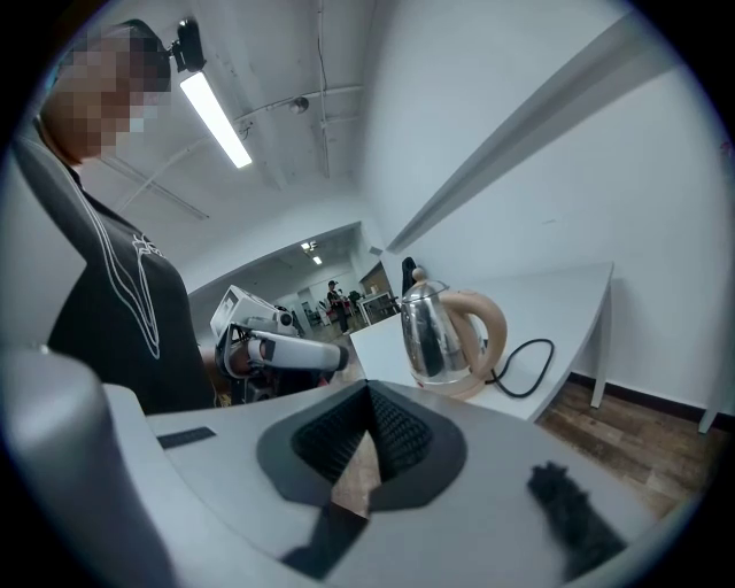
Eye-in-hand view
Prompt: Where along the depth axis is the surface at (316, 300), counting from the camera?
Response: 4.36 metres

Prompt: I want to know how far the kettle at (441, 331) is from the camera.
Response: 0.23 metres

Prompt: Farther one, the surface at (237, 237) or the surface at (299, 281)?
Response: the surface at (299, 281)

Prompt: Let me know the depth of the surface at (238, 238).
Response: 2.23 metres

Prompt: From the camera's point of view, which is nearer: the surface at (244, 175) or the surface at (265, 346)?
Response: the surface at (265, 346)

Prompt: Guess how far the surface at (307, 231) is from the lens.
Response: 2.38 metres

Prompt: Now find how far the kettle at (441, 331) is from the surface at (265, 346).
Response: 0.22 metres

